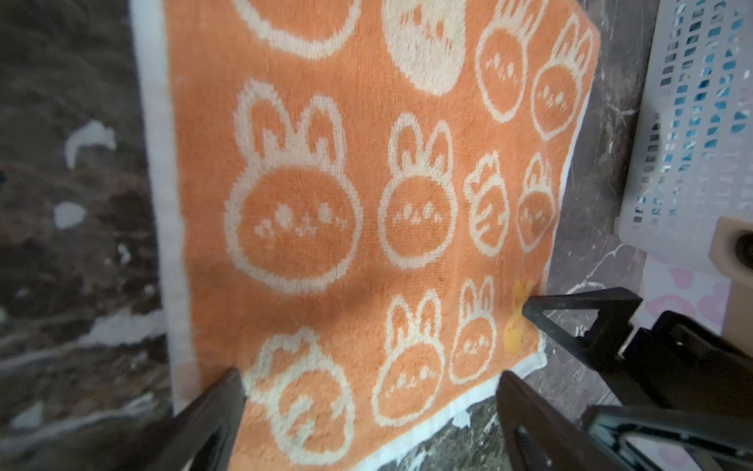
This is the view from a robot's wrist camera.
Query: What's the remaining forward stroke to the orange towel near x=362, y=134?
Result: 0.050 metres.
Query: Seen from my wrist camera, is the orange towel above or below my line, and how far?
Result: 0.074 metres up.
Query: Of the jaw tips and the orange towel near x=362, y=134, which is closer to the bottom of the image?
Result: The jaw tips.
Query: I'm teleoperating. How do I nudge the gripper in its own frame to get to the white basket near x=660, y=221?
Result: 0.320 metres to the right, 0.027 metres down, 0.195 metres forward.
